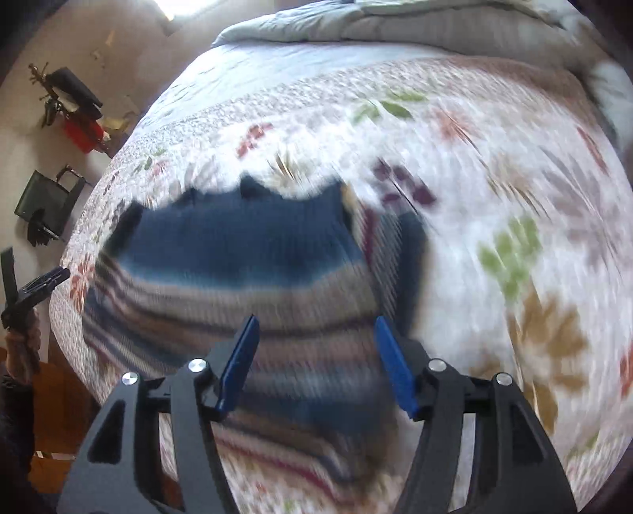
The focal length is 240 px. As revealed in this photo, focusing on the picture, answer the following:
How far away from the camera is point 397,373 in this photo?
8.2 cm

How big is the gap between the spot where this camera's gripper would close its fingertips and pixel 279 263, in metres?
0.097

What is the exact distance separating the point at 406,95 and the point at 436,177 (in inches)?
7.16

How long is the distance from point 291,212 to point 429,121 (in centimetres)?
22.3

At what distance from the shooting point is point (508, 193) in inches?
7.39

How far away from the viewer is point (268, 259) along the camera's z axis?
0.216 meters

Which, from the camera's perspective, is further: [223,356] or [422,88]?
[422,88]

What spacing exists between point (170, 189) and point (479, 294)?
49.3cm

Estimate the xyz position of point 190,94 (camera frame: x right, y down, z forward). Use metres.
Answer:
(-0.509, -0.662, 0.702)

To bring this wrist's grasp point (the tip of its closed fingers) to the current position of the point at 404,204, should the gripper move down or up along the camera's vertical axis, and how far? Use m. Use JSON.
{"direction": "up", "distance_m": 0.091}

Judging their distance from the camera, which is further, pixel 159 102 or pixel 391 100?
pixel 159 102

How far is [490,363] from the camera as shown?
0.468 feet

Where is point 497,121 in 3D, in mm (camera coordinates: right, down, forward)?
(245, -191, 225)

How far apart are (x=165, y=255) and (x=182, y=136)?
0.448 metres

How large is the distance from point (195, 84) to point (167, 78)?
1.606 metres

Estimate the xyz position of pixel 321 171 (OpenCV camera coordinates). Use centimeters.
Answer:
(0.4, -10.7, 27.8)

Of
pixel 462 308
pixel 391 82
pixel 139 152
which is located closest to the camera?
pixel 462 308

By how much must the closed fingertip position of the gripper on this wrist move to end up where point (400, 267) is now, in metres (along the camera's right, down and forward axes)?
(0.066, -0.031, 0.063)

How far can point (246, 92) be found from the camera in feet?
1.667

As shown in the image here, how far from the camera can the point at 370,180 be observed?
24.8 centimetres

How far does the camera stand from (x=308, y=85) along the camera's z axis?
41.0 cm

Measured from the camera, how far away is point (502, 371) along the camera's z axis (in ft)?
0.446

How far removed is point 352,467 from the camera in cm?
14.0

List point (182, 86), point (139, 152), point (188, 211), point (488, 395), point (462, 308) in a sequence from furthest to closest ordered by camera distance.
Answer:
1. point (182, 86)
2. point (139, 152)
3. point (188, 211)
4. point (462, 308)
5. point (488, 395)

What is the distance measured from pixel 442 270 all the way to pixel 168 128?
0.842m

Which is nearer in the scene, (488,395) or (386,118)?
(488,395)

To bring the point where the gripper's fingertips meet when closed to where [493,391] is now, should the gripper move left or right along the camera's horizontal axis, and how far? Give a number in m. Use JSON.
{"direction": "right", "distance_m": 0.059}
